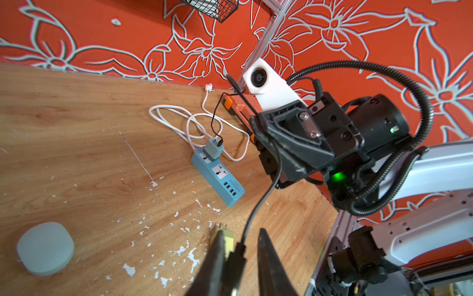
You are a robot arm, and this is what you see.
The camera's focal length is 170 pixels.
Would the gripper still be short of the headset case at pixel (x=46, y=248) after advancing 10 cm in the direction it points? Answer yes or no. No.
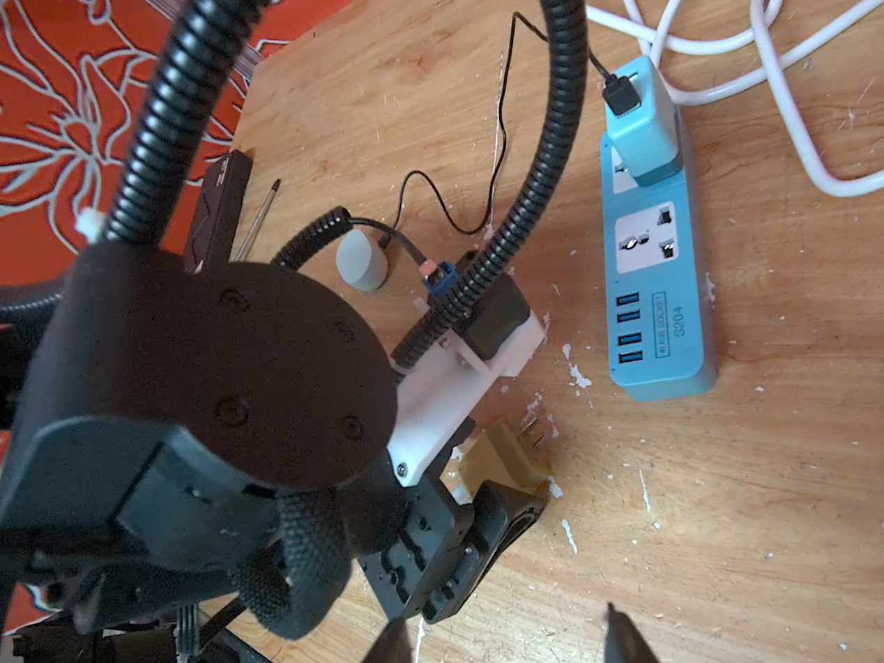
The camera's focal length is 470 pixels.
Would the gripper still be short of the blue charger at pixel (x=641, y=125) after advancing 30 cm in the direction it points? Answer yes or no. No.
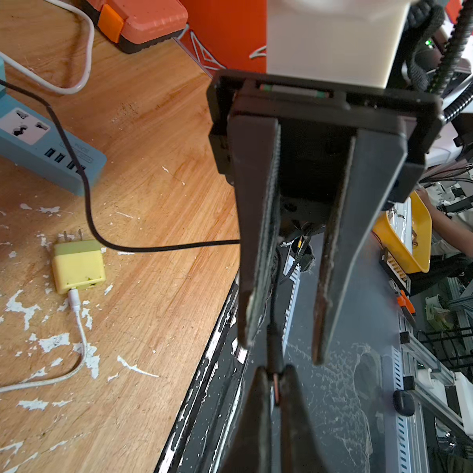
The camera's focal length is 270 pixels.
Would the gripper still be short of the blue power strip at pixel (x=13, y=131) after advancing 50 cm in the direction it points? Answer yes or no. No.
